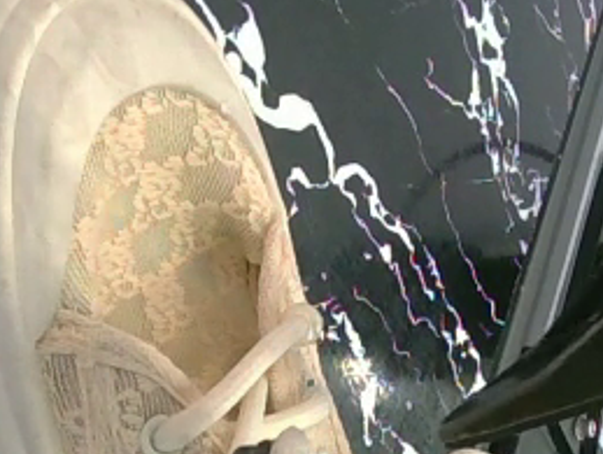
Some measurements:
Prompt: Compute the depth of the spot at [96, 122] in camera coordinates.
Response: About 15.7cm.

Prompt: Does the spot at [373, 289] sit beyond the 60cm mark from the camera? Reply YES or NO.
Response: NO.

Prompt: State how much farther from the camera the spot at [345, 59] is than the spot at [138, 40].
Response: About 16.1cm.

Prompt: Pick the nearer of the spot at [317, 233] and the spot at [108, 196].
Response: The spot at [108, 196].

Prompt: What depth would a depth sensor at the camera report for the spot at [282, 161]?
Response: About 29.1cm.

